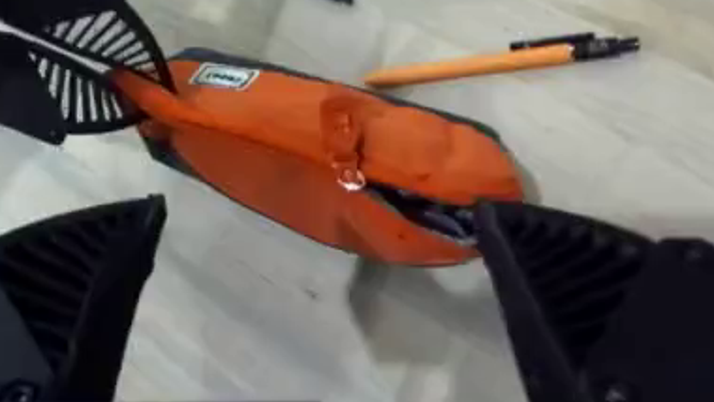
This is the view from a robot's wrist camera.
does the spot at pixel (x=498, y=89) exceed 20 cm in distance from the camera
[A] Yes
[B] No
[A] Yes
Checking: how far is the bag at (x=305, y=149) from my camera right now?
[A] 51.7 cm
[B] 31.1 cm
[B] 31.1 cm
Give the depth of the spot at pixel (x=258, y=168) relative to the camera.
[A] 20.3 cm
[B] 34.8 cm
[B] 34.8 cm
The spot at pixel (x=192, y=123) — depth?
[A] 15.4 cm
[B] 32.9 cm
[B] 32.9 cm
Estimate the distance from the camera to the spot at pixel (x=483, y=331).
[A] 38.5 cm
[B] 96.6 cm
[C] 61.0 cm
[A] 38.5 cm
